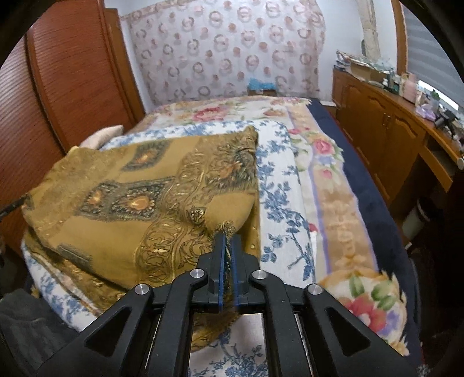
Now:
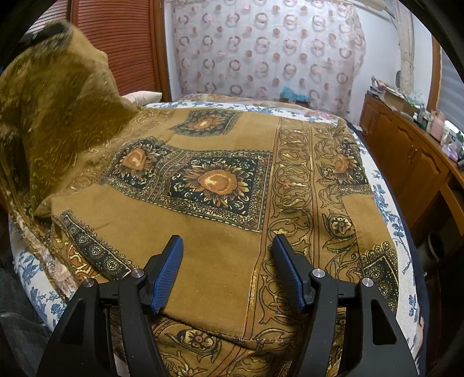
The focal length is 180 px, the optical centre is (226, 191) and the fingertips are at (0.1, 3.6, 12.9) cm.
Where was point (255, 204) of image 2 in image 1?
[156, 212]
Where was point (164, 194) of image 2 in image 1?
[107, 213]
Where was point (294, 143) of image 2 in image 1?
[192, 165]
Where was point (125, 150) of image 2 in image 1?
[90, 192]
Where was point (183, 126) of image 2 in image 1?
[131, 162]
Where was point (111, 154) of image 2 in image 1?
[83, 195]
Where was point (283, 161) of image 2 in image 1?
[180, 181]
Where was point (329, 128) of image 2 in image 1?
[233, 141]
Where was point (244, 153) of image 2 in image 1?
[158, 181]
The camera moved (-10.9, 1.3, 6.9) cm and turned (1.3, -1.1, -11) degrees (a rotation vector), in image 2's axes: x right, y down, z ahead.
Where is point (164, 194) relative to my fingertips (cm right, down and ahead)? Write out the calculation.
Same point in image 1: (107, 213)
Lens distortion: too large to triangulate
Estimated depth: about 15.0 cm
Right of the camera: about -5.4 cm
Down from the camera: about 0.2 cm
Offset = (right, down, depth) - fingertips = (-5.4, 0.2, 15.0) - (0.1, 3.6, 12.9) = (-5.5, -3.4, 2.1) cm
Between the fingers? no
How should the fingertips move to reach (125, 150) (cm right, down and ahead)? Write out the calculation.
Same point in image 1: (90, 192)
Lens distortion: too large to triangulate
Estimated depth: about 19.5 cm
Right of the camera: about -12.7 cm
Down from the camera: about -5.2 cm
Offset = (right, down, depth) - fingertips = (-12.7, -5.2, 19.5) - (0.1, 3.6, 12.9) = (-12.8, -8.8, 6.6) cm
Between the fingers? no
